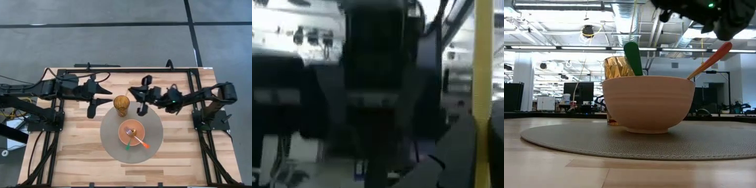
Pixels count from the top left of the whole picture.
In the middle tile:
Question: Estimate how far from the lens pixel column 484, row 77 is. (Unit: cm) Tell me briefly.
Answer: The depth of pixel column 484, row 77 is 9.9 cm.

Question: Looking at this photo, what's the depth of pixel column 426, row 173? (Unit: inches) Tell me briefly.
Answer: The distance from the camera to pixel column 426, row 173 is 2.6 in.

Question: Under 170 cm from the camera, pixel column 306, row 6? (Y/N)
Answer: N

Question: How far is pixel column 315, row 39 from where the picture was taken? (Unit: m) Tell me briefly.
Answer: Seen from the camera, pixel column 315, row 39 lies at a depth of 4.642 m.

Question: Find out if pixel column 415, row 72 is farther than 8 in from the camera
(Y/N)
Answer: Y

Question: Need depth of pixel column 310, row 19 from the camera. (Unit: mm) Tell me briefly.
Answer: Seen from the camera, pixel column 310, row 19 lies at a depth of 4514 mm.

